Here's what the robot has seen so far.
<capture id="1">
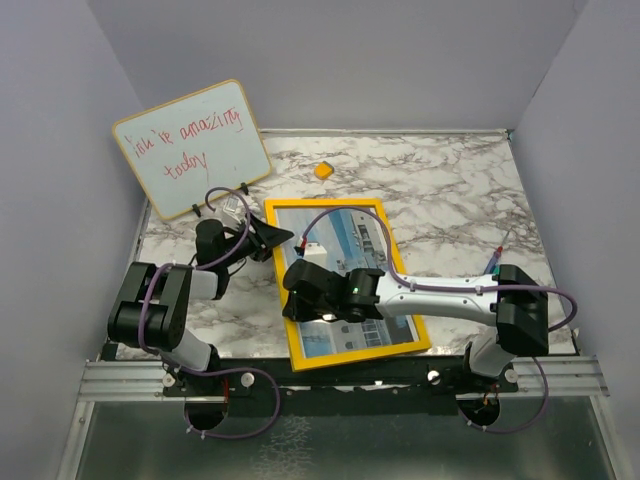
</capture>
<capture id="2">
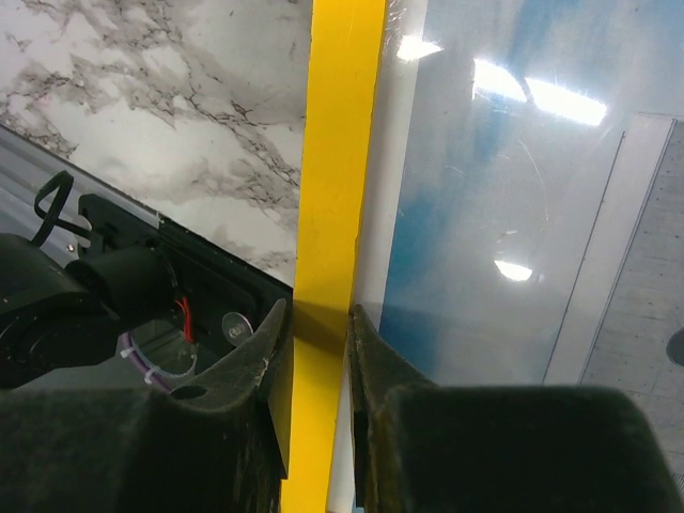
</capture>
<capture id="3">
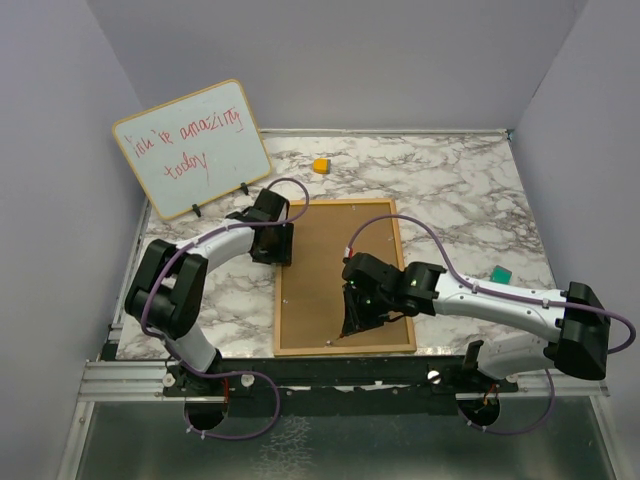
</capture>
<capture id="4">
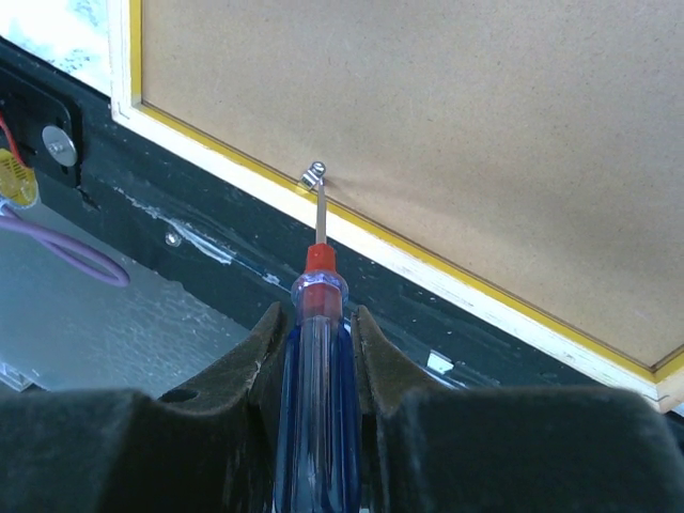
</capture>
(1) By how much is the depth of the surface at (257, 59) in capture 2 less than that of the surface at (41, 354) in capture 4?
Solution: 28.2 centimeters
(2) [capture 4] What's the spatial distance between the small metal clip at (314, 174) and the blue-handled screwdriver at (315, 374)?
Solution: 13.4 centimeters
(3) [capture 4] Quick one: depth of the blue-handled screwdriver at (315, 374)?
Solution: 10.8 centimeters
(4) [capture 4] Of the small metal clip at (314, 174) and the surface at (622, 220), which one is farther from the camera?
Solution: the small metal clip at (314, 174)
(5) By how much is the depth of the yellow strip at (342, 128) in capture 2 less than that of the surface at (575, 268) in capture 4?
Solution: 7.7 centimeters
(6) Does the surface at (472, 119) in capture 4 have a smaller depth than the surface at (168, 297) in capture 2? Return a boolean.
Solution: true
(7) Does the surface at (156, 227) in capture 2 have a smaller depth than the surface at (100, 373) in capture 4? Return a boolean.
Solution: true
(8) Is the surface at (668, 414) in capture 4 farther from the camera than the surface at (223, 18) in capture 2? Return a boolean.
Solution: false
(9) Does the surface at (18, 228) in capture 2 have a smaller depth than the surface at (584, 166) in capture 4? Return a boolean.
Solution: false
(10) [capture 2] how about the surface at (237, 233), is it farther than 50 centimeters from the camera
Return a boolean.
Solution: false
